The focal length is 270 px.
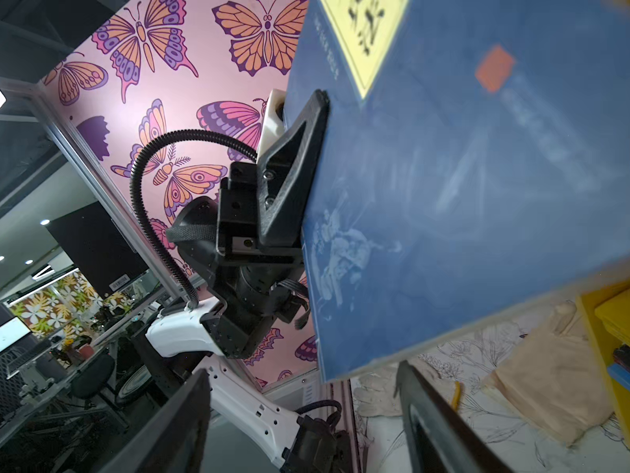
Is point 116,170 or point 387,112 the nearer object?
point 387,112

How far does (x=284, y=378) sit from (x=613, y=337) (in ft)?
2.311

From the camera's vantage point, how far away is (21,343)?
8.089ft

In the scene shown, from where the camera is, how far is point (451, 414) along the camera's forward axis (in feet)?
0.235

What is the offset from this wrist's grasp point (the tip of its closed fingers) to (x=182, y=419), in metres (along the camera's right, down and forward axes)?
(-0.030, -0.003, -0.025)

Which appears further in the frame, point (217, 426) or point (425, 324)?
point (217, 426)

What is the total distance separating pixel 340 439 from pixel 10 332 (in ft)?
11.627

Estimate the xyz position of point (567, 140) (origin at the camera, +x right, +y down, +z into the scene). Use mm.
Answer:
(37, -13, 40)

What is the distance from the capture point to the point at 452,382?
0.522 meters

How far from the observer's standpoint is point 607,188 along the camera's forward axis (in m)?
0.036

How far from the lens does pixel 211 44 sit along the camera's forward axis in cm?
55.7

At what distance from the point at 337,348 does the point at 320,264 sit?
37 mm

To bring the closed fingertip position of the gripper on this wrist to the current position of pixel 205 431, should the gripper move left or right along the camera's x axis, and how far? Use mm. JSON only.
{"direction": "left", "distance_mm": 29}

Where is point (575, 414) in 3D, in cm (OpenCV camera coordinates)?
(36.2, 23.2, 39.3)

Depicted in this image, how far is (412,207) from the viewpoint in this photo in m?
0.070

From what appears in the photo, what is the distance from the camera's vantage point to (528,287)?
45 millimetres

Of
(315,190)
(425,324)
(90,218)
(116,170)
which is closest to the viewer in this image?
(425,324)

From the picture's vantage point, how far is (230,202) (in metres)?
0.179

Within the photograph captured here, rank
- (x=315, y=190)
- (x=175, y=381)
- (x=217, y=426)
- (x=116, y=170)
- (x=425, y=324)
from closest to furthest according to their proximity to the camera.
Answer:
(x=425, y=324) < (x=315, y=190) < (x=175, y=381) < (x=116, y=170) < (x=217, y=426)

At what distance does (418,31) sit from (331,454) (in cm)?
51.4

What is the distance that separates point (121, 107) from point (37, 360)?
3.096 metres

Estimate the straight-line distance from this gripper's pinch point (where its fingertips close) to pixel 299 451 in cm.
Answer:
40.2

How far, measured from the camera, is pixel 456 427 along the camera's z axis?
2.64 inches

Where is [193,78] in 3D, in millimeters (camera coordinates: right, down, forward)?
(-272, -330, 575)

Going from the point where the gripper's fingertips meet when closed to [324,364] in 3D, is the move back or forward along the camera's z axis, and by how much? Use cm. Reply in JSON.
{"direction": "forward", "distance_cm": 2.6}

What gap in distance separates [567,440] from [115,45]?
3.377ft

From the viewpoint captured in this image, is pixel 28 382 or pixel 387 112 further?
pixel 28 382
